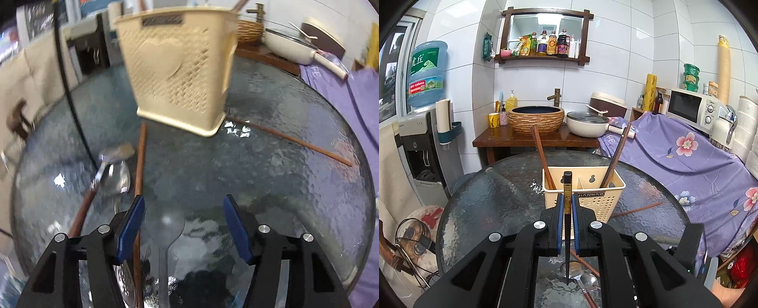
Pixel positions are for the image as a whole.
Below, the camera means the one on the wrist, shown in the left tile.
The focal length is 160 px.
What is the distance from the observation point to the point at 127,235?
0.074 meters

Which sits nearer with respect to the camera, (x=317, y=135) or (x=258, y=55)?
(x=317, y=135)

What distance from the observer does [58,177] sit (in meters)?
0.172

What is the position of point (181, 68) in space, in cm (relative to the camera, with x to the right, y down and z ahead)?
(-0.9, -9.2, 15.5)

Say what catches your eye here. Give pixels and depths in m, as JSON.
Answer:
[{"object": "brown chopstick", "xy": [139, 163], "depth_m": 0.182}, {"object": "metal spoon", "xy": [167, 222], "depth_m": 0.144}, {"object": "holder", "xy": [178, 64], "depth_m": 0.152}]

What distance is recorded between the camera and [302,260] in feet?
0.156

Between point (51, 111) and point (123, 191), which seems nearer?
point (123, 191)

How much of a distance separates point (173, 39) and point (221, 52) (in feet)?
0.161

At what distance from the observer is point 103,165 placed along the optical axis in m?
0.164

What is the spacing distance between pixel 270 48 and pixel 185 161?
751mm

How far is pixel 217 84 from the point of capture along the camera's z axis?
16.0 centimetres

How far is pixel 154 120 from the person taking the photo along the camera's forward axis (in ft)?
0.786

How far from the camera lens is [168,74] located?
0.167 m

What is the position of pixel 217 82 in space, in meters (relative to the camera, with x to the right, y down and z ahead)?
(0.030, -0.076, 0.158)

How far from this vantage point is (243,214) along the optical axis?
3.44 inches

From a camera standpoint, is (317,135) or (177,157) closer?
(177,157)

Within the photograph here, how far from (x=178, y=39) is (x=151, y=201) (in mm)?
166

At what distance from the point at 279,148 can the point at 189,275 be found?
7.71 inches
